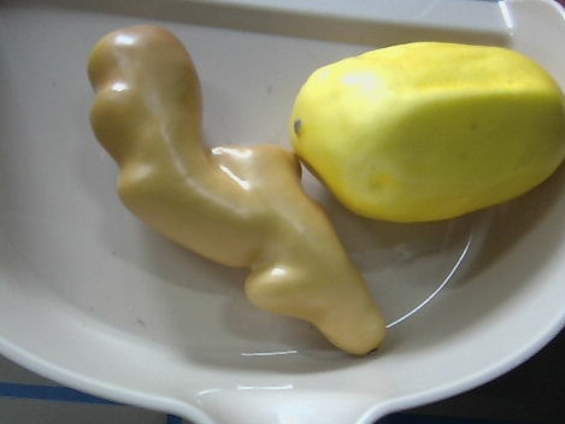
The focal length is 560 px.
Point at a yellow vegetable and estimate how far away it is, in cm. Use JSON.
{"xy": [434, 130], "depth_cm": 17.9}
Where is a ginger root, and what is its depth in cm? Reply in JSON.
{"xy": [230, 190], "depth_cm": 18.1}
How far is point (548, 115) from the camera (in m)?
0.185
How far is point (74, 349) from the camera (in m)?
0.167
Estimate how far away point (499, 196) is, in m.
0.193
